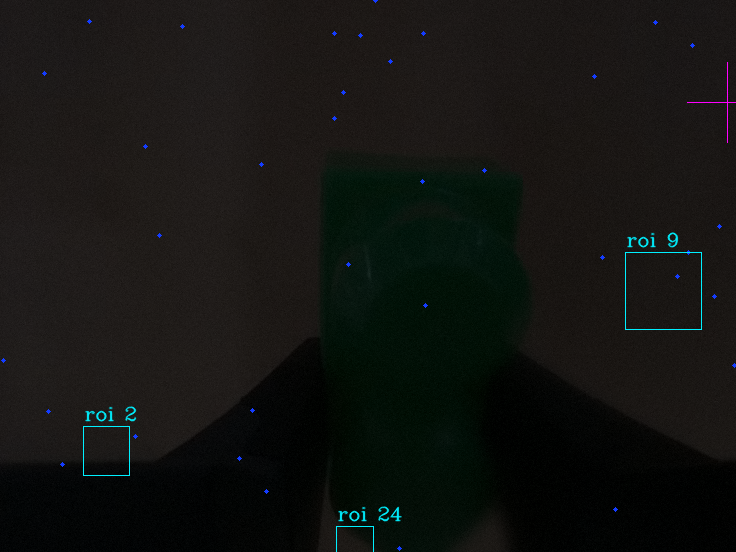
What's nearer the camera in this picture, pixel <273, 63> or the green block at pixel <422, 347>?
The green block at pixel <422, 347>.
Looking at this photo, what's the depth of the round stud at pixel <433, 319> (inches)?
2.9 inches.
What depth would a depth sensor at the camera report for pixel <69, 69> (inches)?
6.6 inches.
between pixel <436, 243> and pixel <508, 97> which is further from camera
Pixel <508, 97>.
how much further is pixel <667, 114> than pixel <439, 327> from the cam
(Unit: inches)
2.8 inches.
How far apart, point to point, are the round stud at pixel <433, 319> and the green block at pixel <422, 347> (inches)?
0.2 inches.
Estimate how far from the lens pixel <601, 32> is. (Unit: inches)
5.7 inches.
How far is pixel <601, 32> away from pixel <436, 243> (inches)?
4.5 inches.
